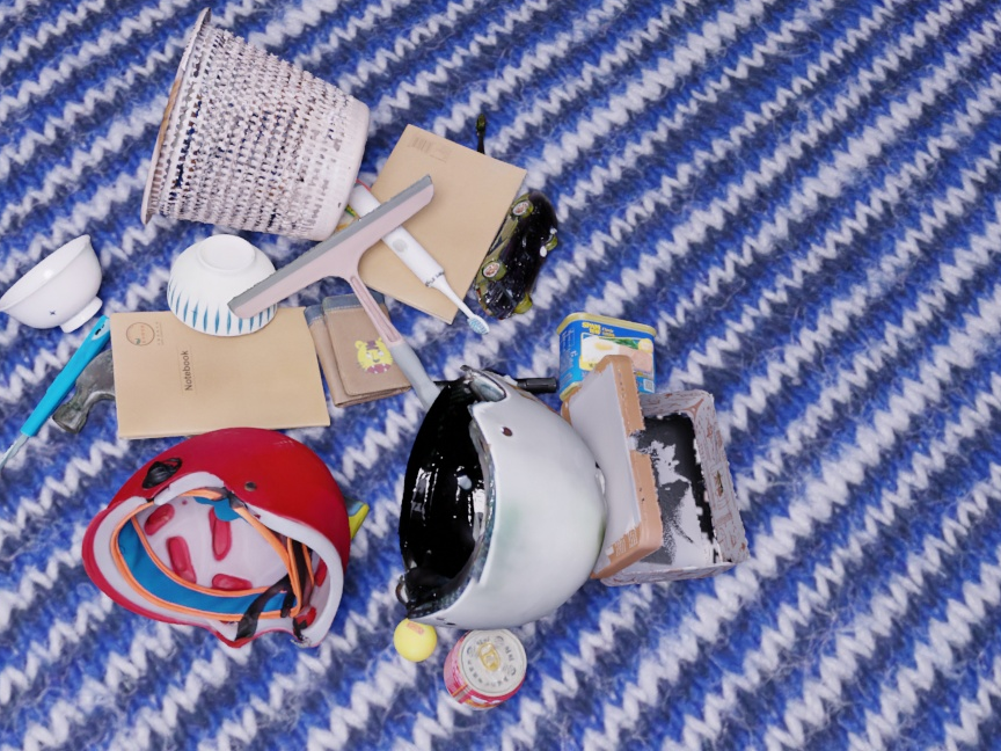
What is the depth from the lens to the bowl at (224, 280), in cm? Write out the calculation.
Edge pixels: (168, 305), (275, 305)
Actual size across the line of sight: about 11.1 cm
Apparent size = 275 - 168 = 107 px
Focal length: about 1060 px
Distance = focal length * actual size / apparent size = 1060 * 11.1 / 107 = 110.0 cm
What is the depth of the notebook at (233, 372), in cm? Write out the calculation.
Edge pixels: (114, 376), (319, 364)
Actual size across the line of sight: about 20.8 cm
Apparent size = sqrt((319 - 114)^2 + (376 - 364)^2) = 205 px
Distance = focal length * actual size / apparent size = 1060 * 20.8 / 205 = 107.6 cm
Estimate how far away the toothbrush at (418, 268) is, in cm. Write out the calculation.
Edge pixels: (351, 192), (483, 334)
Actual size across the line of sight: about 20.6 cm
Apparent size = sqrt((483 - 351)^2 + (334 - 192)^2) = 194 px
Distance = focal length * actual size / apparent size = 1060 * 20.6 / 194 = 112.6 cm
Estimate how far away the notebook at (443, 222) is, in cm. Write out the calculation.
Edge pixels: (465, 146), (392, 298)
Actual size across the line of sight: about 18.5 cm
Apparent size = sqrt((465 - 392)^2 + (298 - 146)^2) = 169 px
Distance = focal length * actual size / apparent size = 1060 * 18.5 / 169 = 116.0 cm
